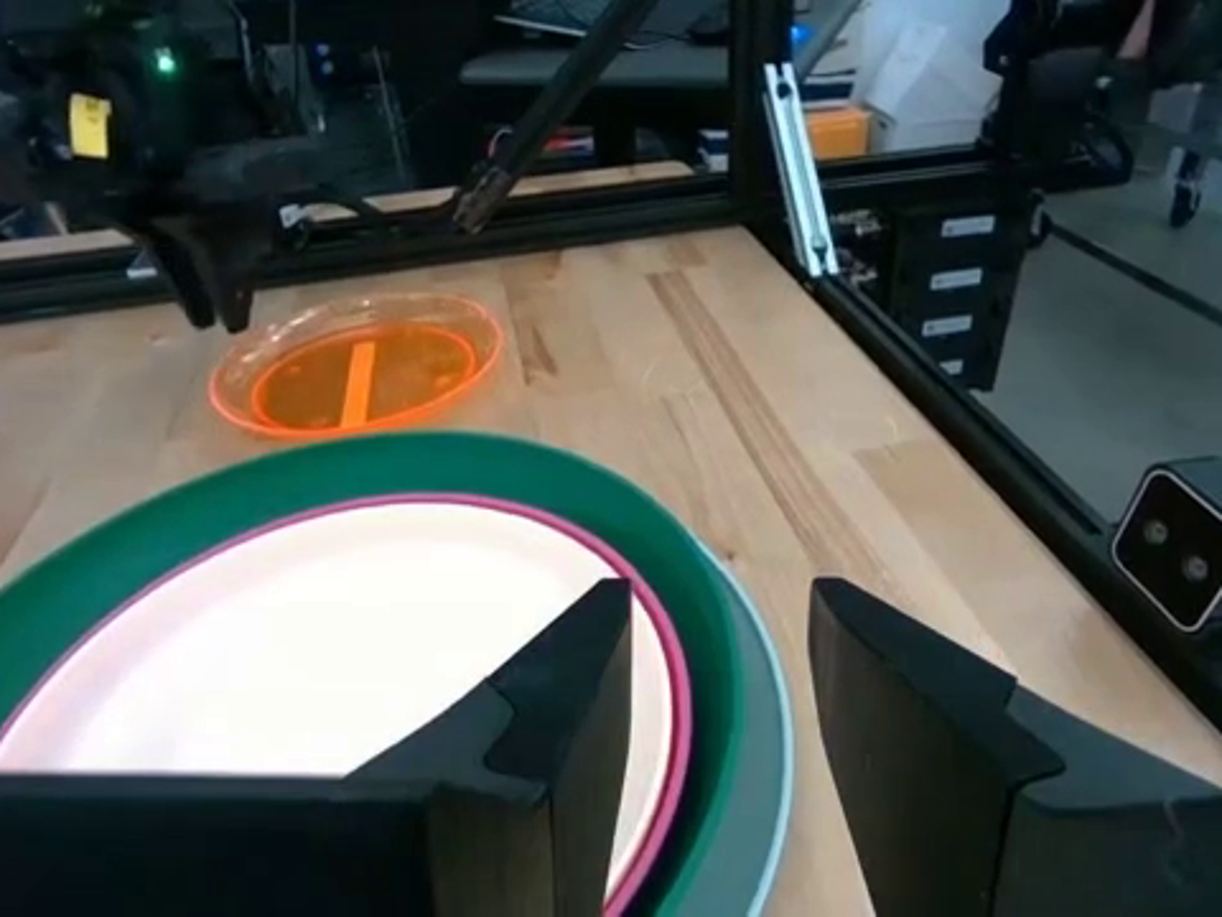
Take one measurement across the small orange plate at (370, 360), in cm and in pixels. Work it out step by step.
True size ≈ 16.0 cm
Edge pixels: (213, 389), (499, 342)
Apparent size = √((499 − 213)² + (389 − 342)²) = 290 px
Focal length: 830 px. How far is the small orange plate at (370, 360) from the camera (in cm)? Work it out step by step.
Depth = focal length × true size / apparent size = 830 × 16.0 / 290 = 45.8 cm
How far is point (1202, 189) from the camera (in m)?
2.518
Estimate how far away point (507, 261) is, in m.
0.583
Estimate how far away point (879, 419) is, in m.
0.403
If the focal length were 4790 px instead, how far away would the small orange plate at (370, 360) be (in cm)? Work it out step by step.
Depth = focal length × true size / apparent size = 4790 × 16.0 / 290 = 264.3 cm
